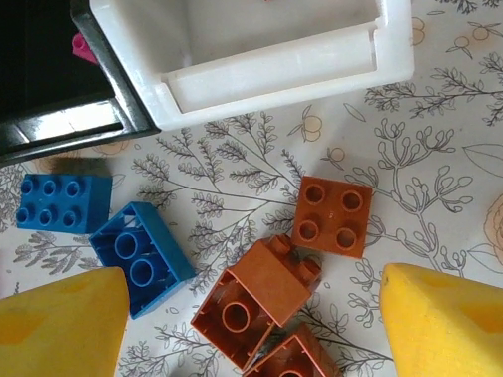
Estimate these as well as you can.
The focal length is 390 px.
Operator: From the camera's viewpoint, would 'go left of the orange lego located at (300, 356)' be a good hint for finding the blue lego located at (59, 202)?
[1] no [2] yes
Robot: 2
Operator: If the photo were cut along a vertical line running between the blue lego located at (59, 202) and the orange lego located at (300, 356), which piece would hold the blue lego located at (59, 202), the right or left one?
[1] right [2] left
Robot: 2
